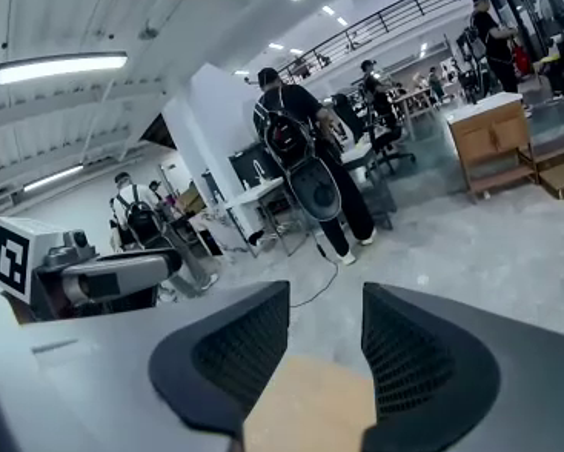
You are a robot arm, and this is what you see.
- Please report the distance between the lens and the spot at (x=308, y=374).
A) 1.2 ft
B) 4.7 ft
C) 2.4 ft
D) 9.1 ft
- C) 2.4 ft
- Please report the distance between the lens and the spot at (x=414, y=235).
A) 1.3 ft
B) 11.9 ft
C) 2.7 ft
D) 5.7 ft
- D) 5.7 ft
- Please report the distance between the lens and the spot at (x=260, y=268).
A) 16.8 ft
B) 31.3 ft
C) 9.1 ft
D) 4.9 ft
- C) 9.1 ft
- Please report the distance between the lens and the spot at (x=183, y=9).
A) 5.4 ft
B) 9.3 ft
C) 3.2 ft
D) 1.8 ft
- A) 5.4 ft
